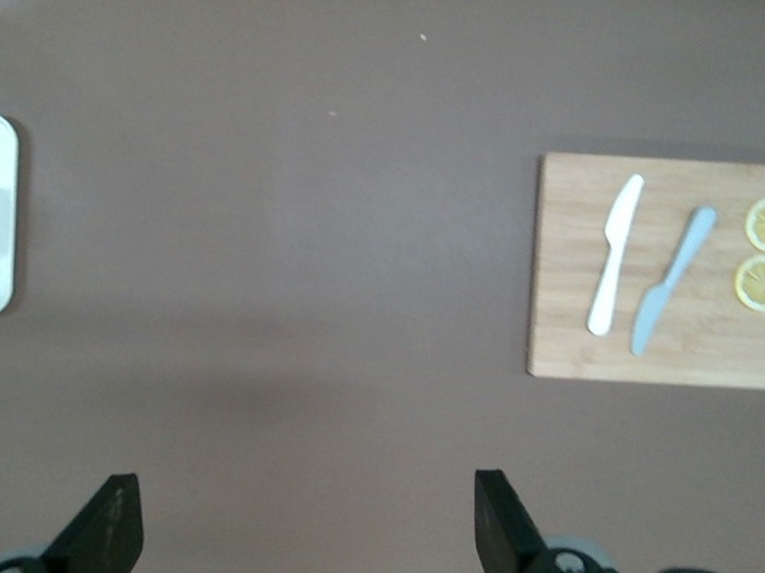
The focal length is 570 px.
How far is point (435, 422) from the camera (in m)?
0.619
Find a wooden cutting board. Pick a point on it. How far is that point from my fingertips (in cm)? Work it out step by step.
Where the fingertips would meet: pixel (307, 481), depth ≈ 16.4 cm
Wooden cutting board: pixel (711, 339), depth ≈ 60.3 cm
Ahead = object depth - fingertip depth = 60.3 - 16.4 = 43.9 cm
Right of the fingertips ≈ 40.4 cm
Down from the fingertips ≈ 0.9 cm
Straight-line distance = sqrt(ahead^2 + right^2 + down^2) = sqrt(43.9^2 + 40.4^2 + 0.9^2) = 59.7 cm
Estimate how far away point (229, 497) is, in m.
0.622
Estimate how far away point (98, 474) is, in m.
0.621
